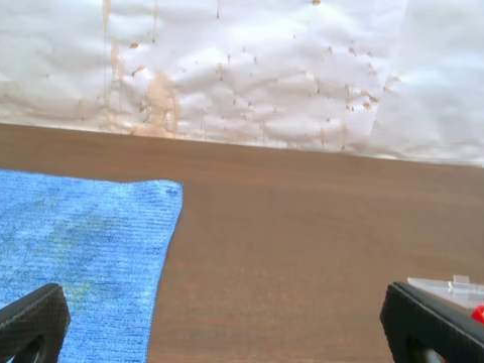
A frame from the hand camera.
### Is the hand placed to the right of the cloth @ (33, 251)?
Yes

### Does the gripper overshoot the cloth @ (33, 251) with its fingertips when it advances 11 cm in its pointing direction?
No

